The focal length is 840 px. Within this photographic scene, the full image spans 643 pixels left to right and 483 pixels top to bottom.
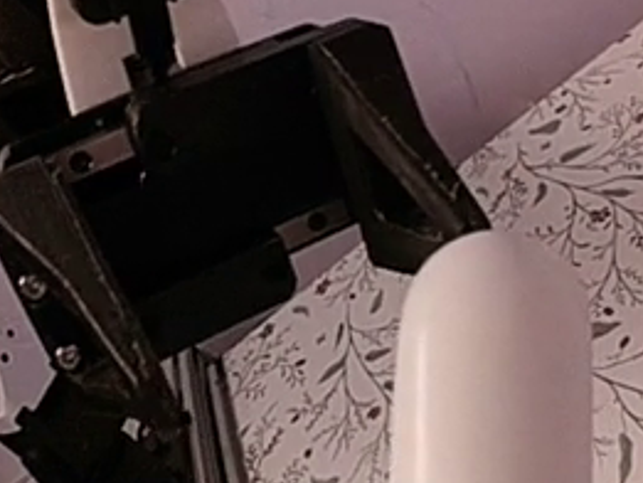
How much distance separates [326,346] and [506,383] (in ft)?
1.892

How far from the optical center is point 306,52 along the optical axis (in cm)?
21.4

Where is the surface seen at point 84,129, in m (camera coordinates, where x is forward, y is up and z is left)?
(0.216, 0.029, 0.063)

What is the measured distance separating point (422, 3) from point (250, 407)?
0.388 m

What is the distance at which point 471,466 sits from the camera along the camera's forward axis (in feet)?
0.282

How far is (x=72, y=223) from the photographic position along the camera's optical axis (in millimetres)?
181

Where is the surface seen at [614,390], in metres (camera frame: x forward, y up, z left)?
(0.439, -0.084, -0.160)

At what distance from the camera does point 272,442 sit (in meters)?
0.616

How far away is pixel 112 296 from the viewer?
0.167 m

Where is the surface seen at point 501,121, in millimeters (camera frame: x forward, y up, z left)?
(801, 117, -175)

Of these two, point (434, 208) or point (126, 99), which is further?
point (126, 99)

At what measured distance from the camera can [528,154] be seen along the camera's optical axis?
0.678 metres

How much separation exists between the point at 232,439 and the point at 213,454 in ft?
0.072

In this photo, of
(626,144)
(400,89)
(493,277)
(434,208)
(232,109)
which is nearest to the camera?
(493,277)

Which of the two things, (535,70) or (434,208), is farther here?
(535,70)

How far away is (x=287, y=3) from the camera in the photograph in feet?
2.367

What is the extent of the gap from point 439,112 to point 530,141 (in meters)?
0.125

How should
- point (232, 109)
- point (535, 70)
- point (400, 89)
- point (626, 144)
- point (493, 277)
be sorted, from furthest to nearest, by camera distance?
point (535, 70) → point (626, 144) → point (232, 109) → point (400, 89) → point (493, 277)

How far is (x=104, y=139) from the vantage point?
0.209 m

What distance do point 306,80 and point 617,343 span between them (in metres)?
0.317

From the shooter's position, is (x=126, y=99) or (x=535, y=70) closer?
(x=126, y=99)

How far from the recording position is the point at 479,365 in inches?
3.59

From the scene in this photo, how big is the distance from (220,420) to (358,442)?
0.174 meters
